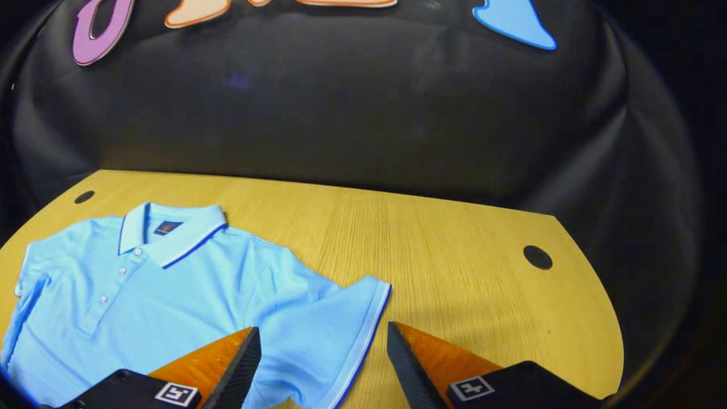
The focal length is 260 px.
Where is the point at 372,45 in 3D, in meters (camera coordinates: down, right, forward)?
(-0.261, 0.024, 0.300)

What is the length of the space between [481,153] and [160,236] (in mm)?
526

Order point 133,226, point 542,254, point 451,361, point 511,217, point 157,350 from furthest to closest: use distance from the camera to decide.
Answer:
point 511,217 > point 542,254 > point 133,226 > point 157,350 > point 451,361

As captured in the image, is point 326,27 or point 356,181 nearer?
point 326,27

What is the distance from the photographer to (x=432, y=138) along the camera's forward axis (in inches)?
15.57

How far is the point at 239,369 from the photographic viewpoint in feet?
0.267

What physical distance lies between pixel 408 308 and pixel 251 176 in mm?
367

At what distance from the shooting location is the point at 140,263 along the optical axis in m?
0.206

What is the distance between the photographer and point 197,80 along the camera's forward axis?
30.0cm

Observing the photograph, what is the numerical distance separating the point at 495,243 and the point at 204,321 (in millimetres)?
392

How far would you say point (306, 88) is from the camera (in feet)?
1.109

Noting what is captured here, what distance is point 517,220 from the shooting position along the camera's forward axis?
42.5 centimetres

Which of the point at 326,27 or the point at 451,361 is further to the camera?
the point at 326,27

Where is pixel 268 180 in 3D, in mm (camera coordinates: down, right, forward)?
(-51, -173, 439)

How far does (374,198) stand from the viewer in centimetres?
42.4

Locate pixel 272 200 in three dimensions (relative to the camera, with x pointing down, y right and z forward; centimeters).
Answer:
(-0.8, -14.2, 38.1)

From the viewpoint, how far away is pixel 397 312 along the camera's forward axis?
227mm

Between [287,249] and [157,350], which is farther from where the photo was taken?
[287,249]

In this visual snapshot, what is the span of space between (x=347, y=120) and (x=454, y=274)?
0.291 m

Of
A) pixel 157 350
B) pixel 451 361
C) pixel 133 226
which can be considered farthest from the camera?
pixel 133 226

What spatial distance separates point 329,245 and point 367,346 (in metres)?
0.152

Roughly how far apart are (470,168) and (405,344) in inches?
15.45

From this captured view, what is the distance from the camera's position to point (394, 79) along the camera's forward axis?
33.4cm
